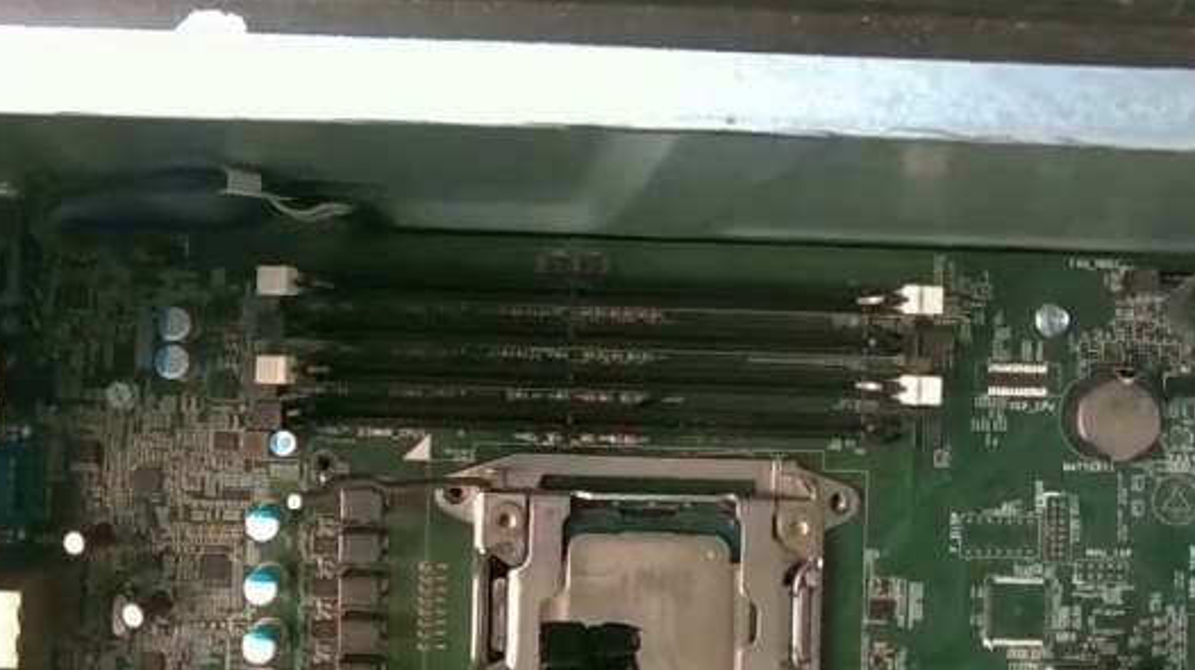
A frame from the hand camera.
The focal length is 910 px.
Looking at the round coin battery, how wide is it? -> 2.3 centimeters
